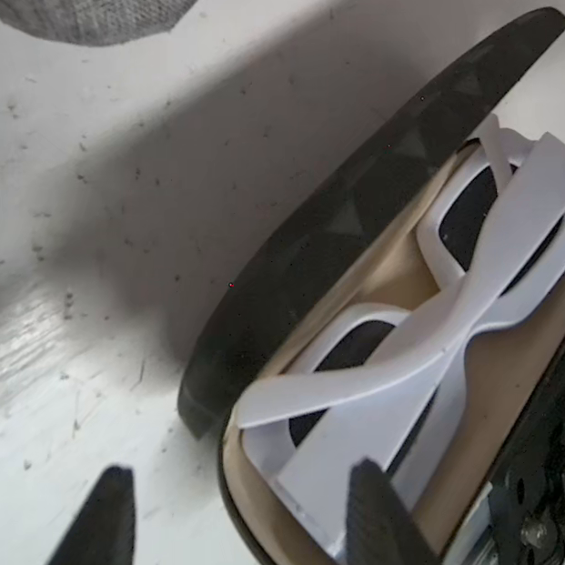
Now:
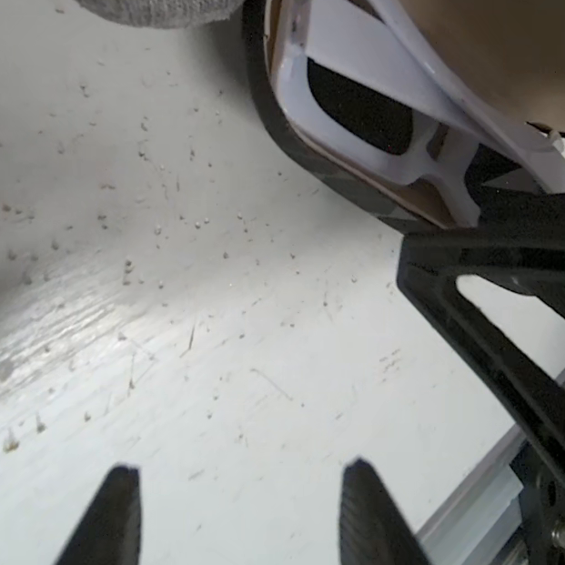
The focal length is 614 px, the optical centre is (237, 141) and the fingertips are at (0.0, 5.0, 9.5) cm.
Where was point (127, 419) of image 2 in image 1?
[72, 463]
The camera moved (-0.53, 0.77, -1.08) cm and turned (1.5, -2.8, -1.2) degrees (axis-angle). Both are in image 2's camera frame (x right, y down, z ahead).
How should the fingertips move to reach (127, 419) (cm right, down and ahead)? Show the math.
Match in image 1: (72, 463)
Lens distortion: small
Corrected for the turn = (72, 463) rotated by (-1.5, 2.8, 1.2) degrees = (95, 476)
Parallax in y = 476 - 419 = 57 px
Pixels from centre = 476 - 141 = 335 px
Depth = (focal length * move down - pixels from centre * move ahead) / parallax = (614 * 0.77 - 335 * (-1.08)) / 57 = (472.78 - (-361.8)) / 57 = 834.58 / 57 = 14.6 cm
Right of the camera: about -2.6 cm
Down from the camera: about 6.2 cm
From the fingertips = (right, down, depth) - fingertips = (-2.6, 6.2, 14.6) - (0.0, 5.0, 9.5) = (-2.6, 1.2, 5.1) cm
Would closing now pinch that exact spot? no
